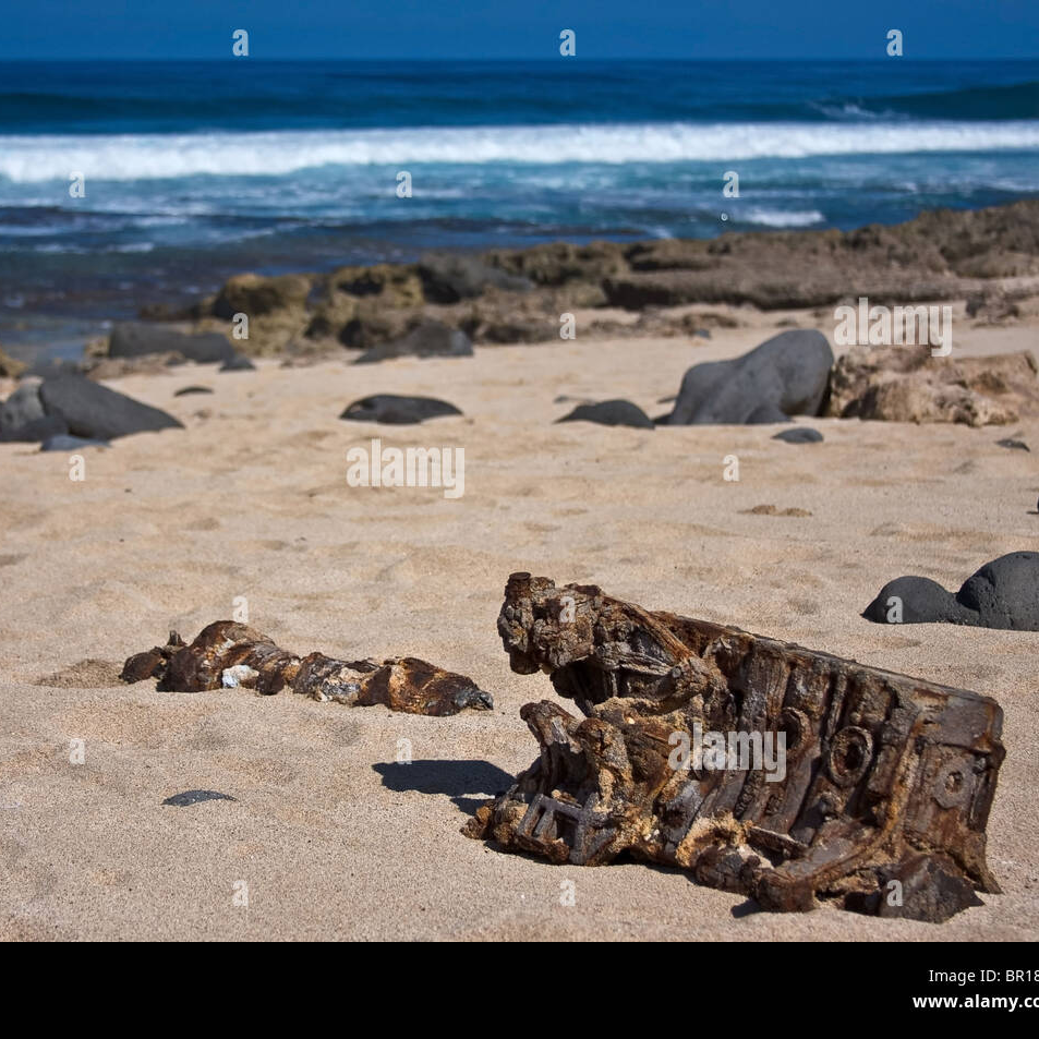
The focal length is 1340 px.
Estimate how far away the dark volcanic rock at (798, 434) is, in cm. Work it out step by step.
Edges: (772, 436), (823, 436)
Physical span ≈ 27.1 cm
Span in pixels = 823 - 772 = 51 px
Distance from the camera = focal length · physical span / span in pixels = 1340 · 27.1 / 51 = 712.0 cm
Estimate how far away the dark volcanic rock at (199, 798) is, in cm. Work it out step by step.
Edges: (163, 804), (233, 796)
Physical span ≈ 16.4 cm
Span in pixels = √((233 - 163)² + (804 - 796)²) = 70 px
Distance from the camera = focal length · physical span / span in pixels = 1340 · 16.4 / 70 = 313.9 cm
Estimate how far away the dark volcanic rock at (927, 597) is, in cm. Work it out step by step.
Edges: (861, 614), (977, 615)
Physical span ≈ 36.0 cm
Span in pixels = √((977 - 861)² + (615 - 614)²) = 116 px
Distance from the camera = focal length · physical span / span in pixels = 1340 · 36.0 / 116 = 415.9 cm
